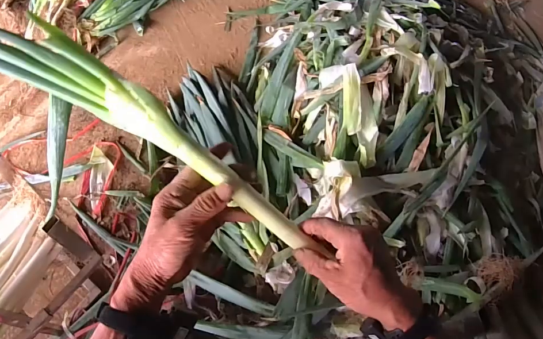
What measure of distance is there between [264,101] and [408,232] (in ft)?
1.787

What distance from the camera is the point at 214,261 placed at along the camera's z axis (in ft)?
2.815

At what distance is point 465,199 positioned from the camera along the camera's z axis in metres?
0.847

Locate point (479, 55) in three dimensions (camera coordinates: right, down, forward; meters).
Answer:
(0.744, -0.368, 1.020)

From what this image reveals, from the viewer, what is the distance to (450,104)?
87.5cm

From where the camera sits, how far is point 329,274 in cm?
34.7

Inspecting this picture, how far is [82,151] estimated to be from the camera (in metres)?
1.045

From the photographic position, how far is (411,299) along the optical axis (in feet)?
1.047

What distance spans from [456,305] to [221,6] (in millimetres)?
1402

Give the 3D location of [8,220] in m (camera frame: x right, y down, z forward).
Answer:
(-0.599, 0.127, 0.648)

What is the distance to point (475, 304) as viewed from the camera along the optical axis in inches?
24.89

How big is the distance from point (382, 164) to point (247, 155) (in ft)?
1.172

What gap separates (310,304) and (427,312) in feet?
1.438

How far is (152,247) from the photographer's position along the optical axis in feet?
1.058

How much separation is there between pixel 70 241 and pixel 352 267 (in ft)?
1.864

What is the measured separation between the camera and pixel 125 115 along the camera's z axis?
12.75 inches

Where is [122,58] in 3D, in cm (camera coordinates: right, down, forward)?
(-57.3, -44.6, 125.8)
